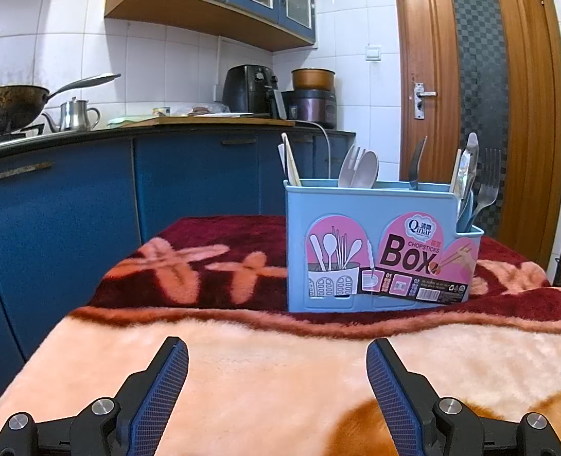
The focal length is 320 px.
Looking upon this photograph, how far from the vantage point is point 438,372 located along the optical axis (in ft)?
0.586

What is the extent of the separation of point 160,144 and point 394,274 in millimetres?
669

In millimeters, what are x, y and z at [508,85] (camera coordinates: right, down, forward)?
(1054, -698, 1097)

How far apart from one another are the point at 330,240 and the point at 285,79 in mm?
1788

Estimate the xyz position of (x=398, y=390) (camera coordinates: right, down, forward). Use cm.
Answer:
(3.5, 4.7, 8.0)

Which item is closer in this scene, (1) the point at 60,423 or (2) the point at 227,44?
(1) the point at 60,423

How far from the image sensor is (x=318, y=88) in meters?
1.488

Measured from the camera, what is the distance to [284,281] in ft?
1.072

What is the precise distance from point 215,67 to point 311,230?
1.488m

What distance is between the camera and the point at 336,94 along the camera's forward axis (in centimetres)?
164.5

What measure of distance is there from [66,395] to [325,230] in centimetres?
22.7

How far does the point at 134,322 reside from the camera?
0.239m

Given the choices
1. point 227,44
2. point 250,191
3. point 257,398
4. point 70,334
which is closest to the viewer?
point 257,398

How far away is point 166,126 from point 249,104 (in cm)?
62.1

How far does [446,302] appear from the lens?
0.900 feet

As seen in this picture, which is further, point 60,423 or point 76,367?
point 76,367

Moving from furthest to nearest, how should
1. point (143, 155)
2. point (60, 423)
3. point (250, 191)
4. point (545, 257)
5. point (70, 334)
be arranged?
1. point (545, 257)
2. point (250, 191)
3. point (143, 155)
4. point (70, 334)
5. point (60, 423)

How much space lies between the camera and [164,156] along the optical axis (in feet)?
2.470

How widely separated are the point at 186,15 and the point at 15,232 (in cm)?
109.9

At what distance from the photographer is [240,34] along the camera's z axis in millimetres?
1420

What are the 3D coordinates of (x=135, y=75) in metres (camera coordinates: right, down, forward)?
(-0.589, -0.642, 1.107)

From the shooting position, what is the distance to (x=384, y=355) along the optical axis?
99mm

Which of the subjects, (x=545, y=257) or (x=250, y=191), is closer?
(x=250, y=191)
